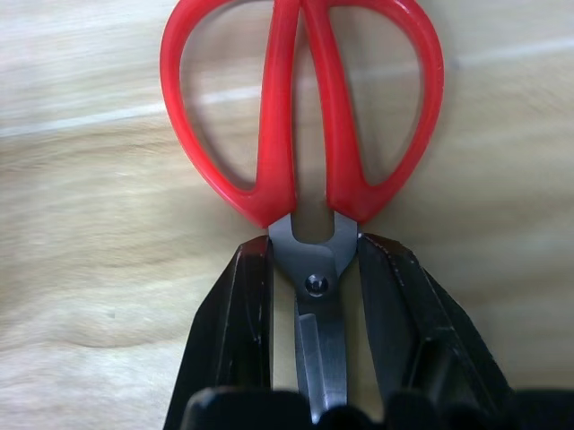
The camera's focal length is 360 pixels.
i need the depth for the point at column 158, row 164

0.114 m

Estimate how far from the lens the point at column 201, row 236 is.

0.109 m

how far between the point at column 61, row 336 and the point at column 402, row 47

0.140 m

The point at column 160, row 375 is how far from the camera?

0.101 m

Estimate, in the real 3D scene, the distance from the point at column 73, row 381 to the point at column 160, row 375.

0.025 m

